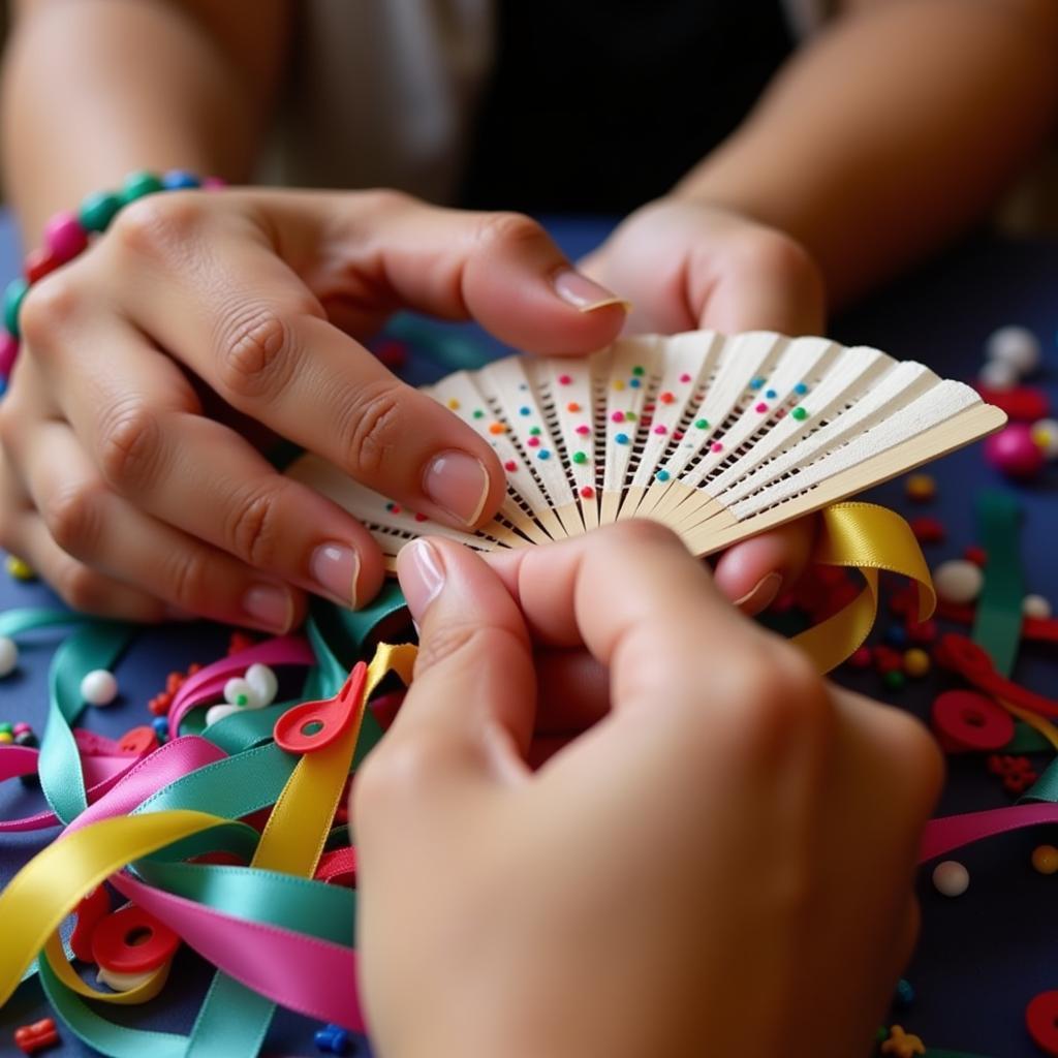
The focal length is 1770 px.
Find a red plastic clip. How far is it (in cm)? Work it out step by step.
Location: (320, 717)
Edges: (280, 748), (366, 680)
Size in the image = sqrt((366 - 280)**2 + (748 - 680)**2) = 110 px
Physical size ~ 2.0 cm
Distance from the camera = focal length * physical size / size in the image = 1770 * 2.0 / 110 = 32.2 cm
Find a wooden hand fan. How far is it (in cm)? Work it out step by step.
Location: (685, 437)
Edges: (293, 474), (997, 410)
Size in the image = sqrt((997 - 293)**2 + (474 - 410)**2) = 707 px
Physical size ~ 14.1 cm
Distance from the camera = focal length * physical size / size in the image = 1770 * 14.1 / 707 = 35.3 cm
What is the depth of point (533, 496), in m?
0.35
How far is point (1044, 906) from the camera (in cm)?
32.0
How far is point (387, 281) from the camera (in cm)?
40.1
